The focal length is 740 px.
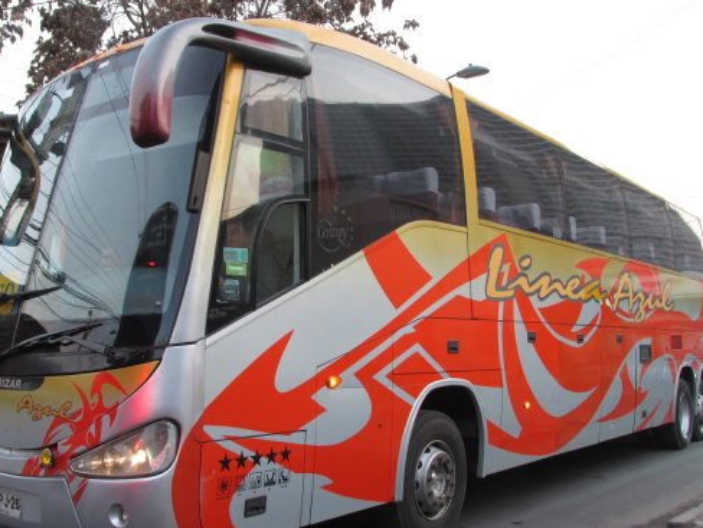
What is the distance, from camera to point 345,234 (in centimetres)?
482

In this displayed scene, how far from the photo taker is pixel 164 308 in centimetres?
375

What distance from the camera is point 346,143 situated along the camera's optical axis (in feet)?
16.3

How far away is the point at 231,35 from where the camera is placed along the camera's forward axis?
156 inches

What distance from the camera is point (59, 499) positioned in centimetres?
369

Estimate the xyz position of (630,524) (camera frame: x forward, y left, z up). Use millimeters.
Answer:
(6598, -2432, -2275)

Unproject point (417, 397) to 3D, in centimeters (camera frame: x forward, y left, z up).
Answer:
(532, -47, -95)

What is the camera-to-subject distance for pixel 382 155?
5.36 metres

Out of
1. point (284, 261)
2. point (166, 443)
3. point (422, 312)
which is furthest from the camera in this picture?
point (422, 312)

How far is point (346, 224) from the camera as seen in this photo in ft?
15.9

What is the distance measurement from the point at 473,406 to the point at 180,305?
316cm

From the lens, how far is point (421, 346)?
17.8 feet

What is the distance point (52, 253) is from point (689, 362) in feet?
32.6

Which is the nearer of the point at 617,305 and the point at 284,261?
the point at 284,261

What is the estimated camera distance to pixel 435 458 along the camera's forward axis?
560 centimetres

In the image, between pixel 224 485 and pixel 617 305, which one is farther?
pixel 617 305

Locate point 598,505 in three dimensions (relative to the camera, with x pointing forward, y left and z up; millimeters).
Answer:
(7268, -2380, -2331)

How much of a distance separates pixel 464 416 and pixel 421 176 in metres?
2.03

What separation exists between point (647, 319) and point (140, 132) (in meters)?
8.18

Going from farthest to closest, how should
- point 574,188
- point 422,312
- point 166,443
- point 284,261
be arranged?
point 574,188 → point 422,312 → point 284,261 → point 166,443

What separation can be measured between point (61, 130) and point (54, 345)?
146 centimetres

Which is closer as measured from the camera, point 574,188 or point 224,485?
point 224,485

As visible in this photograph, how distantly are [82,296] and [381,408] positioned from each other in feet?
6.93
